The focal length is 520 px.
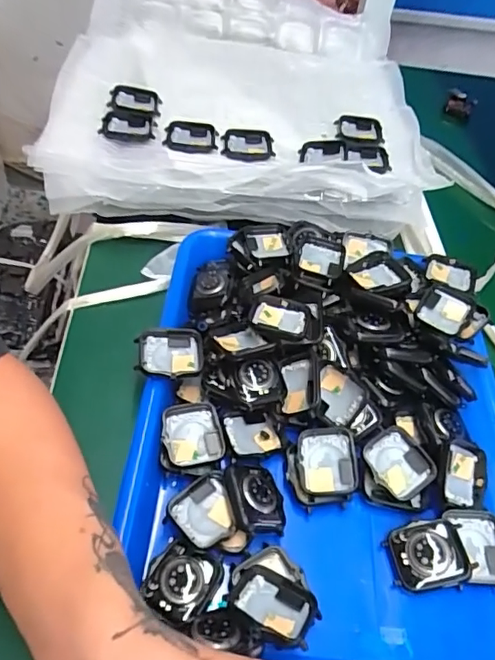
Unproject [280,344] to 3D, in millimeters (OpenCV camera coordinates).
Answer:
(23, 10, 363)

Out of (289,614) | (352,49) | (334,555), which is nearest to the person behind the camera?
(289,614)

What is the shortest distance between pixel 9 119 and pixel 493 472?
159.7 cm

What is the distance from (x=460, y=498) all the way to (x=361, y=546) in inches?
2.92

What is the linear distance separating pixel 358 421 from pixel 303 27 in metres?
0.505

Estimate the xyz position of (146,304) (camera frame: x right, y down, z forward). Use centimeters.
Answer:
(-8.5, -2.2, 43.4)

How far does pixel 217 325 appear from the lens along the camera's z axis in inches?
14.56

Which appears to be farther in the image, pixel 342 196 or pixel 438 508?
pixel 342 196

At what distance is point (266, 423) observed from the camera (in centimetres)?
36.3

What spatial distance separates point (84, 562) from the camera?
8.69 inches

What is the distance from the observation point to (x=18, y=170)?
1.573 meters

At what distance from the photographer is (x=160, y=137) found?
1.547ft

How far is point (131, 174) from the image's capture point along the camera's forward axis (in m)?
0.439

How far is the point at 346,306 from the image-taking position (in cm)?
40.0

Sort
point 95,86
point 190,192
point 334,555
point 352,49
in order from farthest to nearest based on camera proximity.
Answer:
point 352,49 > point 95,86 > point 190,192 > point 334,555

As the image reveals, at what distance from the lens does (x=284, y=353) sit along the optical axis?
36.4 cm

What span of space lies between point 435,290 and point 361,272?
59 mm

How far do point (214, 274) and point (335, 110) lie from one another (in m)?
0.325

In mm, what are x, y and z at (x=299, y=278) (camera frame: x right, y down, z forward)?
(40, -40, 398)

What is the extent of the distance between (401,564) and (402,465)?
6.2cm

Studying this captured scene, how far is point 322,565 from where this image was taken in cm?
31.0

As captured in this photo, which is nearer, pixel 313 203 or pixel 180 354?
pixel 180 354

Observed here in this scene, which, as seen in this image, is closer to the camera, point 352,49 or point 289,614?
point 289,614
